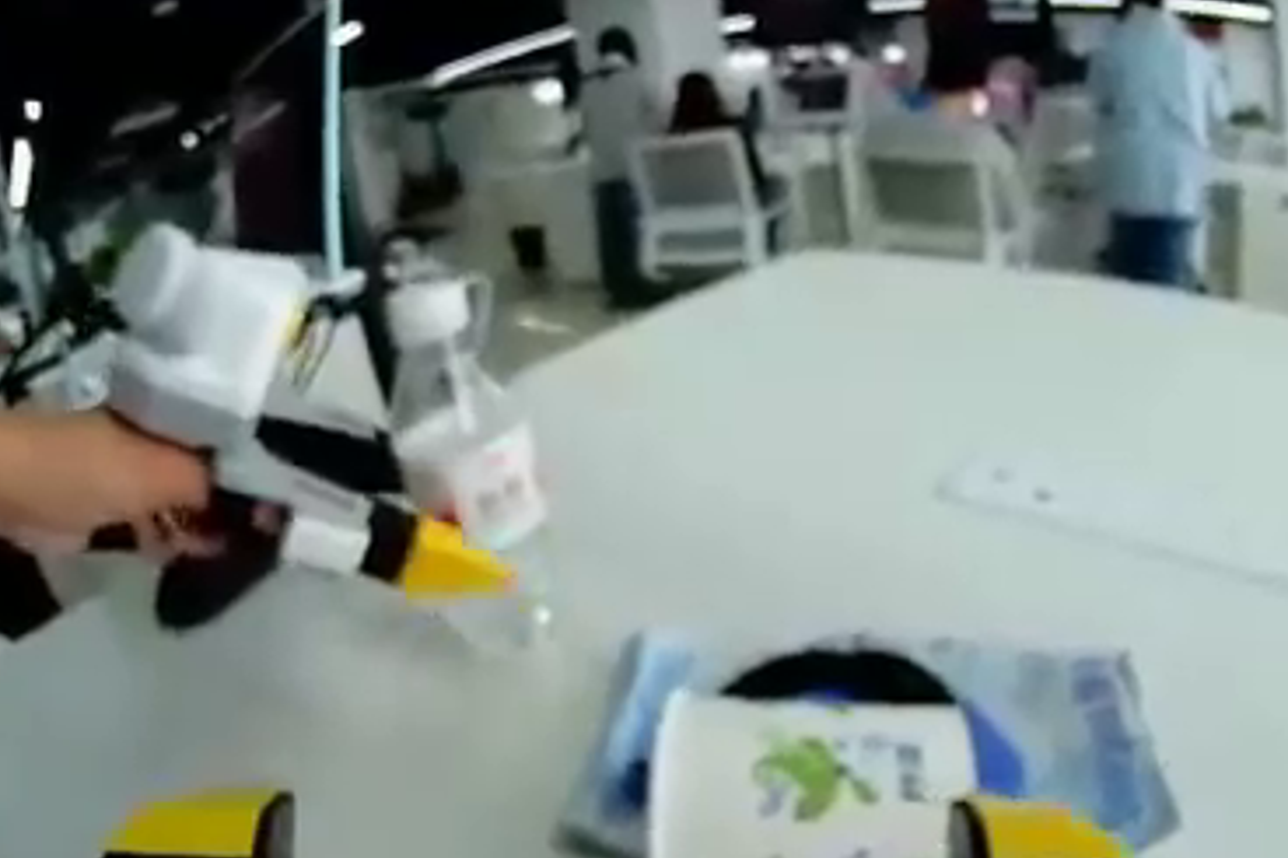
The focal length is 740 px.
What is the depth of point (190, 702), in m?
0.351
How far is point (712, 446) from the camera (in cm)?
52.3
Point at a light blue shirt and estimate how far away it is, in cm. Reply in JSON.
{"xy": [1153, 78], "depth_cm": 161.1}
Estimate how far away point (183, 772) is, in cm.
30.2
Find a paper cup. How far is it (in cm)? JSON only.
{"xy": [796, 814], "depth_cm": 16.1}
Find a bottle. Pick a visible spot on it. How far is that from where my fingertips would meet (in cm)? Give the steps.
Where the fingertips would meet: at (672, 779), depth ≈ 12.8 cm
Bottle: at (460, 429), depth ≈ 30.6 cm
Ahead = object depth - fingertip depth = 30.6 - 12.8 = 17.8 cm
Right of the fingertips ≈ -7.4 cm
Down from the fingertips ≈ -7.5 cm
Distance = √(ahead² + right² + down²) = √(17.8² + (-7.4)² + (-7.5)²) = 20.7 cm
